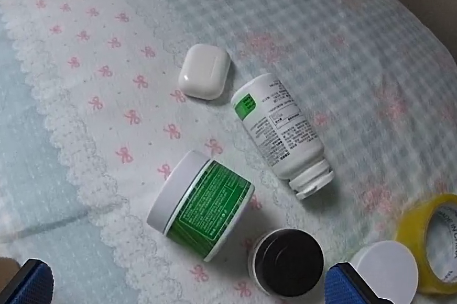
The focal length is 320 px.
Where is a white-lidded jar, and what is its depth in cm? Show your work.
Pixel: (199, 204)
Endpoints: (176, 241), (224, 166)
Size in the image = √((224 − 176)² + (241 − 166)²) = 89 px
Real size ≈ 6.3 cm
Distance from the camera = focal length × real size / size in the image = 320 × 6.3 / 89 = 22.7 cm
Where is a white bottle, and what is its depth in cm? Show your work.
Pixel: (281, 131)
Endpoints: (249, 81), (318, 189)
Size in the image = √((318 − 249)² + (189 − 81)²) = 128 px
Real size ≈ 10.4 cm
Distance from the camera = focal length × real size / size in the image = 320 × 10.4 / 128 = 26.0 cm
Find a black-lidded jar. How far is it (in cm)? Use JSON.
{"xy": [287, 259], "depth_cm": 22.0}
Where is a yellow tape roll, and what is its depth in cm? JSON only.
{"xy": [453, 209], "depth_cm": 24.1}
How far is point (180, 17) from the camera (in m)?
0.327
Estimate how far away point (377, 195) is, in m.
0.275
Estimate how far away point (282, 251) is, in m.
0.221
